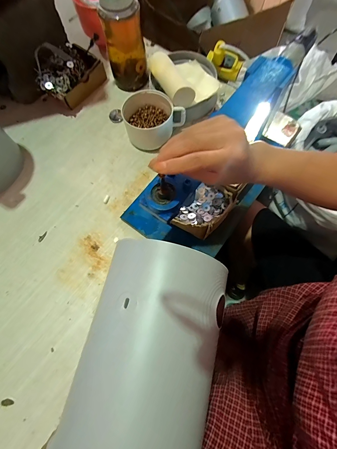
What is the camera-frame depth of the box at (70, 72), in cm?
60.3
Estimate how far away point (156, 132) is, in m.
0.532
